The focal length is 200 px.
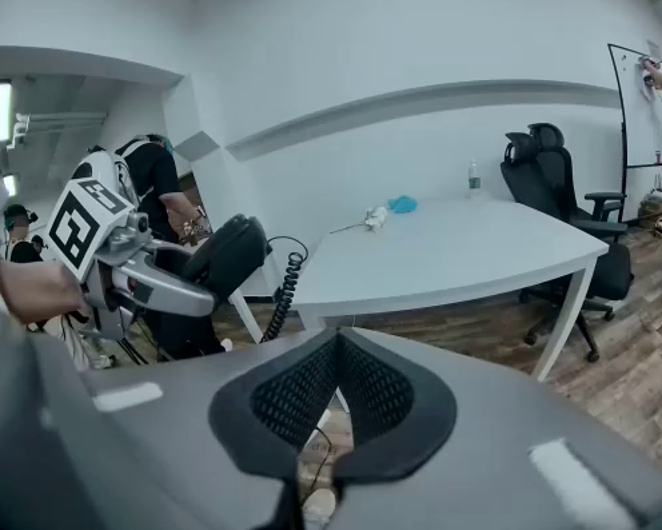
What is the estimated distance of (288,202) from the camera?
156.5 centimetres

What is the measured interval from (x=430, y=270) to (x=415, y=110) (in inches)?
48.40

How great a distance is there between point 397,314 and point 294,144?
1480mm

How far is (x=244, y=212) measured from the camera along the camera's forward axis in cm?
158.1

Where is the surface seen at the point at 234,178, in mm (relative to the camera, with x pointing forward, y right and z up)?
(1467, -799, 684)

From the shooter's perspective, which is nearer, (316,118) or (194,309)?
(194,309)

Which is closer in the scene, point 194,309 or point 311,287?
point 194,309

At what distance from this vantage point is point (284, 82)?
1035mm

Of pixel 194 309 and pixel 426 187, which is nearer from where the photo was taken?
pixel 194 309

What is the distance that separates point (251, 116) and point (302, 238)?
1040 millimetres

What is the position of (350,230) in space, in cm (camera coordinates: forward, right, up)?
(102.5, 10.0, 17.8)

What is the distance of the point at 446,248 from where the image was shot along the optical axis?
60.8 centimetres

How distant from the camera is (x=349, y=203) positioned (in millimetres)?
1466

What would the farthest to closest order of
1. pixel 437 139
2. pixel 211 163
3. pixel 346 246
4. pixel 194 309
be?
pixel 211 163 → pixel 437 139 → pixel 346 246 → pixel 194 309

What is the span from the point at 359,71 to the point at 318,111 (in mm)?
381

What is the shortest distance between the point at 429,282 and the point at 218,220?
68.97 inches

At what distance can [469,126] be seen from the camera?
1.034 m

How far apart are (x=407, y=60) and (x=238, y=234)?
58.76 inches

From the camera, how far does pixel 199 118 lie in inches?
43.39

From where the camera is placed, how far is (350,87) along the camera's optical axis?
0.985 metres

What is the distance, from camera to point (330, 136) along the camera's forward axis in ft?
4.160

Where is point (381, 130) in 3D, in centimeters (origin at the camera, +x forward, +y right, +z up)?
(118.0, 34.4, 92.6)

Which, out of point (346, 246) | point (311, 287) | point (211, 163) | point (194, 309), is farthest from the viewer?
point (211, 163)
